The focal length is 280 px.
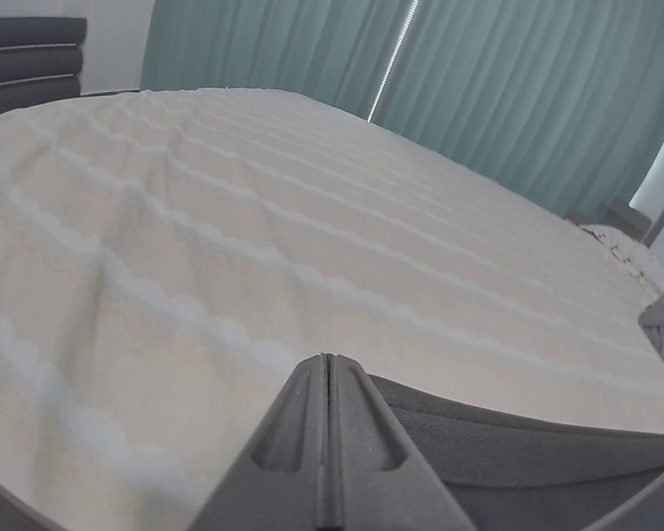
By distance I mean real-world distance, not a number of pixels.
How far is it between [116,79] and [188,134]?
1.938 m

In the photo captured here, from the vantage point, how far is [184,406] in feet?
0.373

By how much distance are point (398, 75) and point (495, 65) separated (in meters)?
0.504

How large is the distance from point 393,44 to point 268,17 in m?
0.735

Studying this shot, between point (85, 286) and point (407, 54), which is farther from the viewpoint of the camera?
point (407, 54)

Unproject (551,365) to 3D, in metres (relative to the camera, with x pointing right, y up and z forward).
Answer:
(0.211, -0.105, 0.227)

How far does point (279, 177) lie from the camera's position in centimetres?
32.6

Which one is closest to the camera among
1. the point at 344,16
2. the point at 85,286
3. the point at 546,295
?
the point at 85,286

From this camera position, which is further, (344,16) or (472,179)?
(344,16)

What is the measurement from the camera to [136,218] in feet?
0.605

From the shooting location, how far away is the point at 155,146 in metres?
0.272

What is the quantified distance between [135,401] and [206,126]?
1.332 ft

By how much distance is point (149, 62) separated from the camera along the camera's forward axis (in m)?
1.419

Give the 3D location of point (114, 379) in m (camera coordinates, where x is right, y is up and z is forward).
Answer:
(-0.099, -0.057, 0.107)

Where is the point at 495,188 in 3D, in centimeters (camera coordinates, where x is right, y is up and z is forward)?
(56.9, 25.1, 85.8)

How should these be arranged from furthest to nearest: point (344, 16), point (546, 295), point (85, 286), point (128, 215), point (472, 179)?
point (344, 16)
point (472, 179)
point (546, 295)
point (128, 215)
point (85, 286)

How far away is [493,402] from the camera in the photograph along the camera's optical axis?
0.579ft

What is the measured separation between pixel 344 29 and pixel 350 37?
0.058 metres

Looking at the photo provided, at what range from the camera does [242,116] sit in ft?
1.571

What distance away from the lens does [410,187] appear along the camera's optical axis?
1.591 ft

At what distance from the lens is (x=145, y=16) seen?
117.3 centimetres

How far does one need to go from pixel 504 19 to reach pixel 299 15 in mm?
1074

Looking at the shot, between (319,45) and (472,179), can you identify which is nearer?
(472,179)
